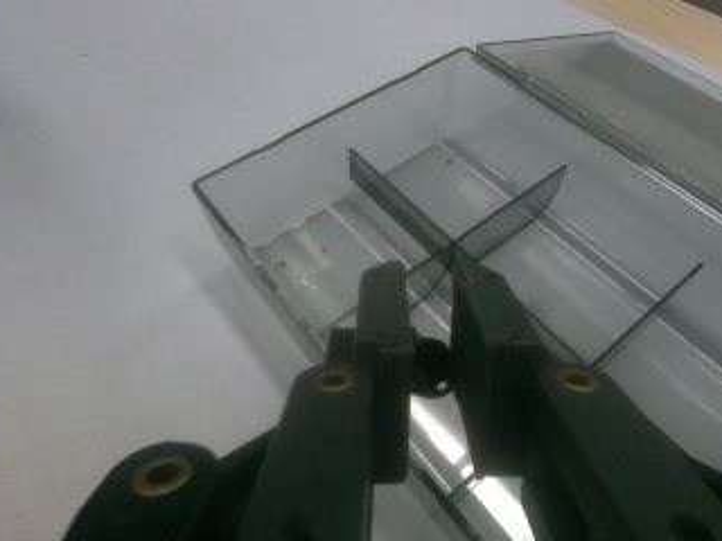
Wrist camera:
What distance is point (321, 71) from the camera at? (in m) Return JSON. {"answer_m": 0.269}
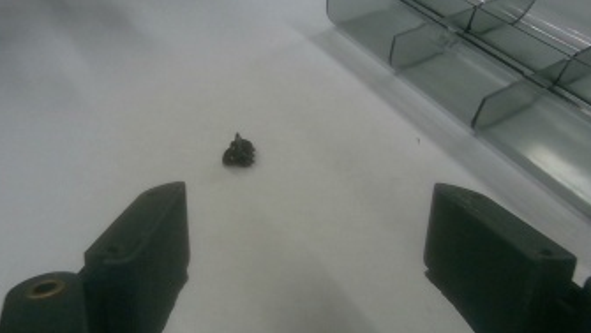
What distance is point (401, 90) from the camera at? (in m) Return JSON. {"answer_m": 0.220}
